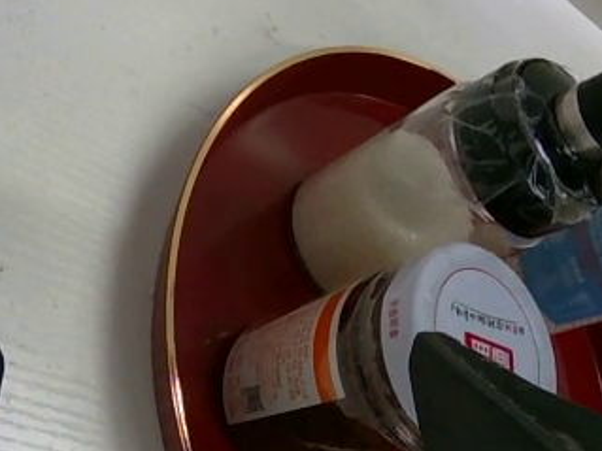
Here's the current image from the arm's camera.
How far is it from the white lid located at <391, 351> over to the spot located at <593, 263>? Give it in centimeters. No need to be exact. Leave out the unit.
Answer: 15
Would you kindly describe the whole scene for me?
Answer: A round, dark red tray with a gold-coloured rim sits on a pale, whitish surface. In it are a clear container with a black cap and whitish contents, a jar with a white lid and an orange-and-white label, and part of a blue item at the right. Dark parts that look like a gripper reach in from the right and lower right.
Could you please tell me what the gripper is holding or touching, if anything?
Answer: The dark gripper parts at the right edge overlap the containers in view, but it isn't clear whether they are holding or touching anything.
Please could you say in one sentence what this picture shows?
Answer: The picture shows a close-up view from above of a gold-rimmed red tray holding a jar, a black-capped clear container and a partly visible blue item.
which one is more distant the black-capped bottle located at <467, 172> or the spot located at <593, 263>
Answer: spot located at <593, 263>
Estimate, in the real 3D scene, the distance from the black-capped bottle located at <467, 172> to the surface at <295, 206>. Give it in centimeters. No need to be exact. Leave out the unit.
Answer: 9
